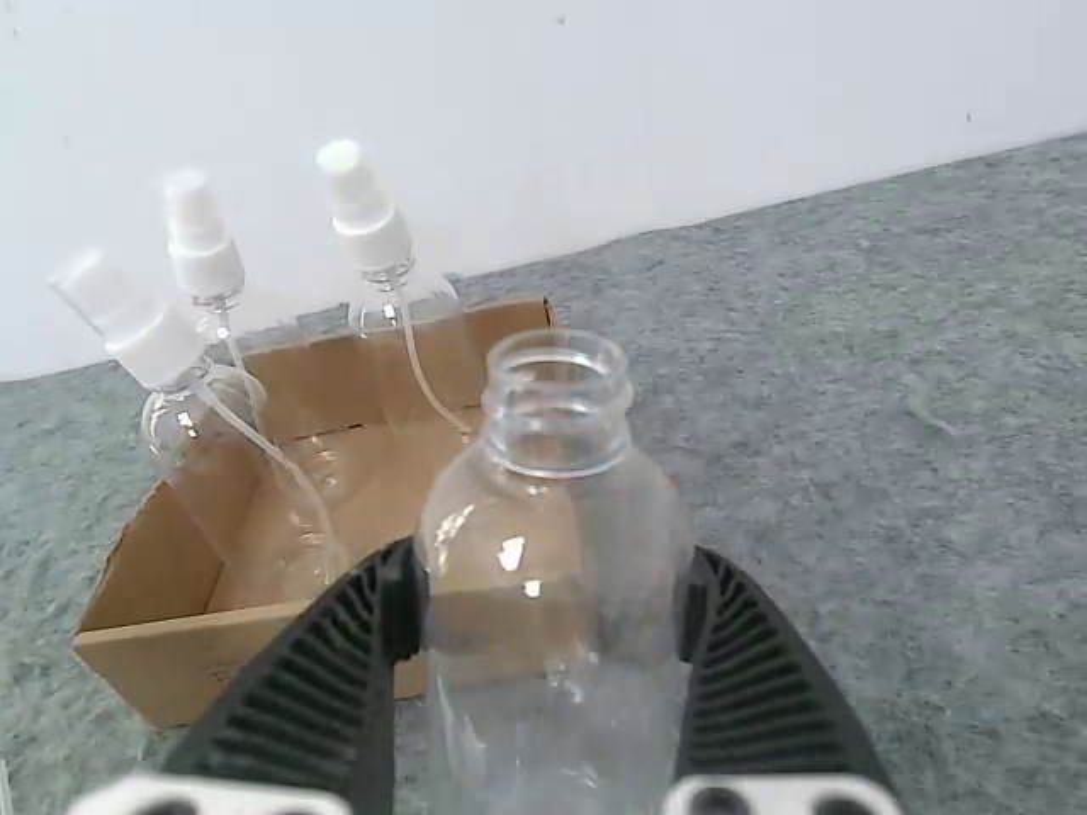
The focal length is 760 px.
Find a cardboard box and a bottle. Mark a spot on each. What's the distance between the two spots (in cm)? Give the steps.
Cardboard box: at (172, 623), depth ≈ 23.1 cm
Bottle: at (197, 423), depth ≈ 24.5 cm
Offset in the image plane ≈ 6.0 cm
Depth offset = 24.5 - 23.1 = 1.4 cm
Straight-line distance = √(offset in the image plane² + depth offset²) = √(6.0² + 1.4²) = 6.2 cm
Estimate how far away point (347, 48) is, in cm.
40.0
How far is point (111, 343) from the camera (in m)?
0.224
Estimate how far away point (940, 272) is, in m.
0.394
